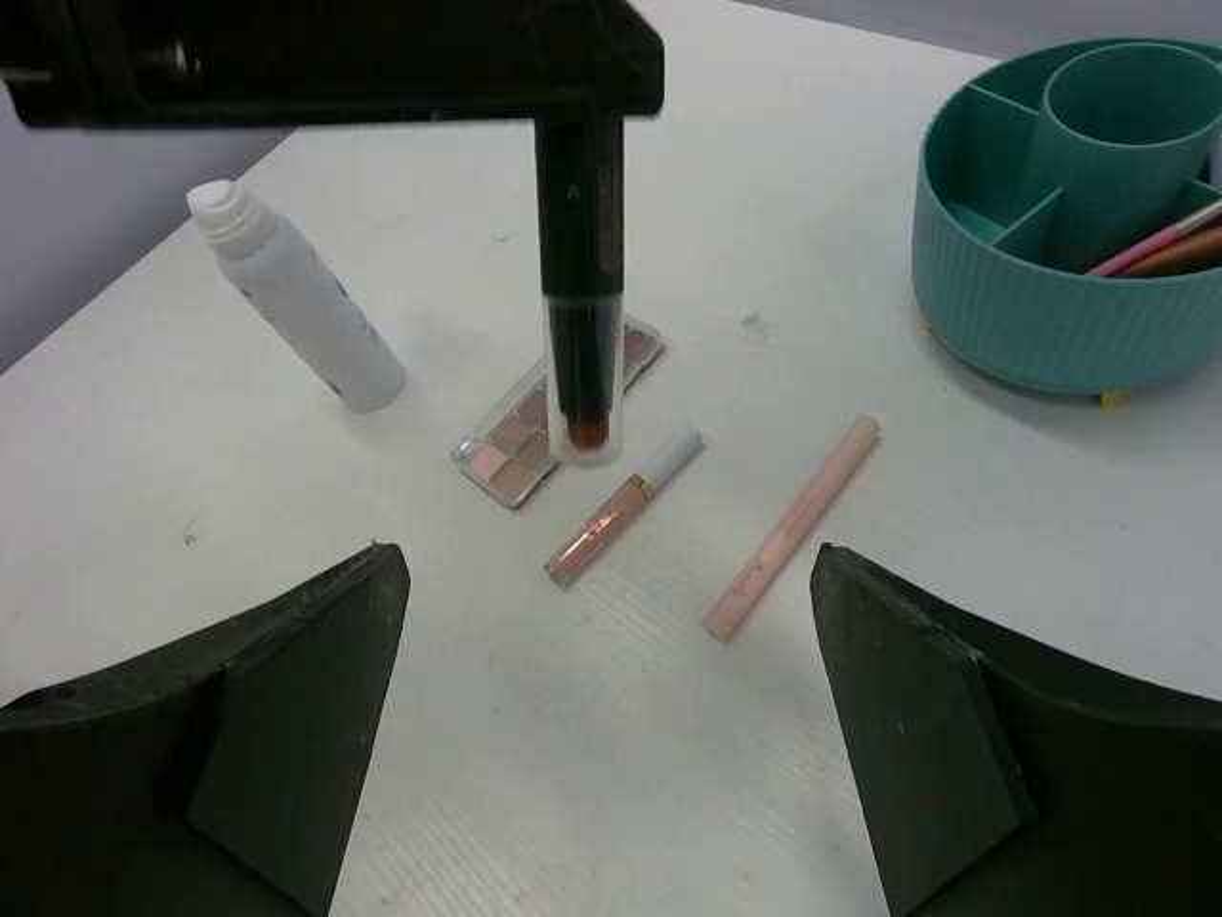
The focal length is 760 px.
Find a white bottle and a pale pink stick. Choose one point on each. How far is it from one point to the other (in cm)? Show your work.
White bottle: pixel (264, 256), depth ≈ 36.2 cm
Pale pink stick: pixel (732, 610), depth ≈ 33.7 cm
Offset in the image plane ≈ 27.7 cm
Depth offset = 36.2 − 33.7 = 2.5 cm
Distance = √(offset in the image plane² + depth offset²) = √(27.7² + 2.5²) = 27.8 cm
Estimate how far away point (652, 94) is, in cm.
13.0
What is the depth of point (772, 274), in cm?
44.0
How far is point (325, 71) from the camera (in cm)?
11.2
